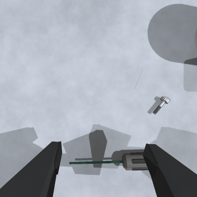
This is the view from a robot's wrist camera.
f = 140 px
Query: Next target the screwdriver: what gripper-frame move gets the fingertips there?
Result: 1.4 inches to the right, then 1.7 inches down, then 0.7 inches forward
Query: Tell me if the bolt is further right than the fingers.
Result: yes
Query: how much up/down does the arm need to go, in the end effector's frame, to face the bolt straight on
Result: 0.6 inches up
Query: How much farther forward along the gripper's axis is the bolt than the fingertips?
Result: about 2.5 inches
